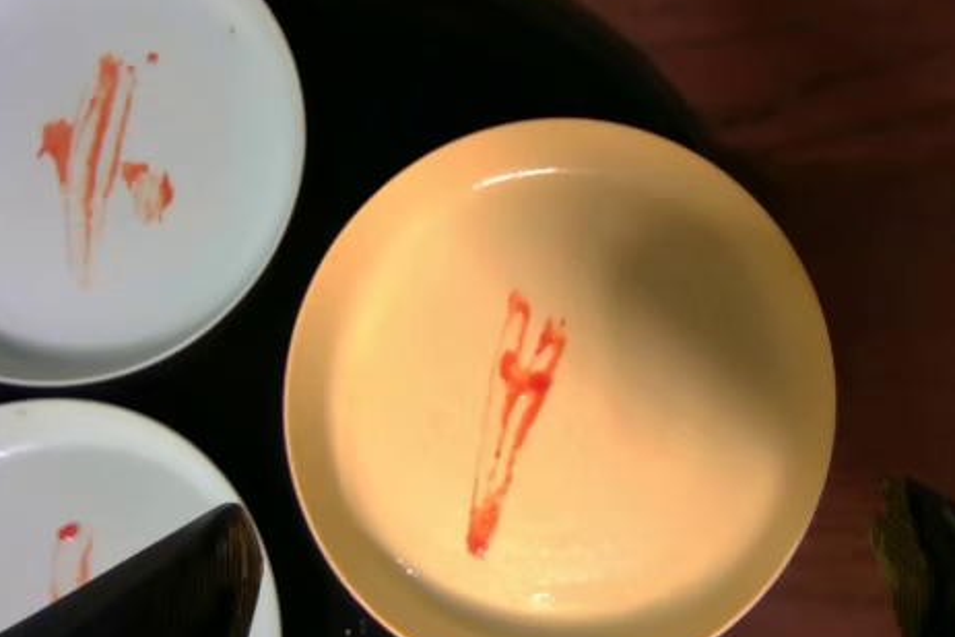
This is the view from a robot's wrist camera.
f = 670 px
distance from camera to the pale yellow plate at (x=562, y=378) (inches): 9.4
